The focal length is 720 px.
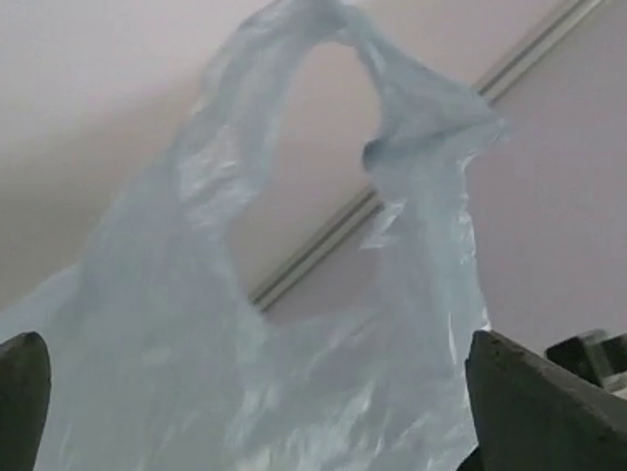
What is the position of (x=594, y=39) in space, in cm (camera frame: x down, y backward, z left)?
(-23.1, -87.4, -33.0)

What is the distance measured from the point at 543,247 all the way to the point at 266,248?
36.0 cm

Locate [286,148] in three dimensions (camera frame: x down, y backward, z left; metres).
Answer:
(-0.098, -0.818, 0.032)

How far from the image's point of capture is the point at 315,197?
94.8 cm

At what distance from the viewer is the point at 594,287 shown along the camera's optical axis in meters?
0.850

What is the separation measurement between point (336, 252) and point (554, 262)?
0.303 m

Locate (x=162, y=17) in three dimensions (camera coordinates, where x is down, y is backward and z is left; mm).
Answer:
(-172, -565, 121)

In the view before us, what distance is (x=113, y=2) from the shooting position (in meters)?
0.528

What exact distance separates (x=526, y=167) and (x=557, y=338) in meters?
0.213

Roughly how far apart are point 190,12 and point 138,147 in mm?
155

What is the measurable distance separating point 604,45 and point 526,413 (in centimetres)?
84.6

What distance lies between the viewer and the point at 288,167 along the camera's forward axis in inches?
33.54

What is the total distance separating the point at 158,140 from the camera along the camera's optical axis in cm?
68.5

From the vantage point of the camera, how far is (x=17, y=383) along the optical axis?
0.124m

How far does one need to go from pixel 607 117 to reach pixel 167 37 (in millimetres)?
537

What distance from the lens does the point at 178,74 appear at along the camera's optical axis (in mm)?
627

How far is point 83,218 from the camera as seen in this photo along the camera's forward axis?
72.4cm

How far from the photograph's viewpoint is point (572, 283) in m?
0.864
